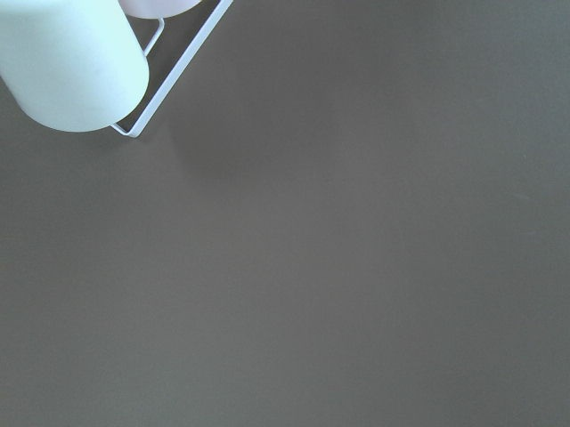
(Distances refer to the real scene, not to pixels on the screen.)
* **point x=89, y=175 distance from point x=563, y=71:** 35.5 centimeters
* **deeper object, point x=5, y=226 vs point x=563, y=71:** point x=5, y=226
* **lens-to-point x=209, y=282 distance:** 32.1 centimeters
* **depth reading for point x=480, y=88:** 29.2 centimeters
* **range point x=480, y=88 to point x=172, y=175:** 23.3 centimeters
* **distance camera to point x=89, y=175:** 32.4 centimeters
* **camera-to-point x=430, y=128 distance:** 29.7 centimeters
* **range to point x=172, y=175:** 31.8 centimeters
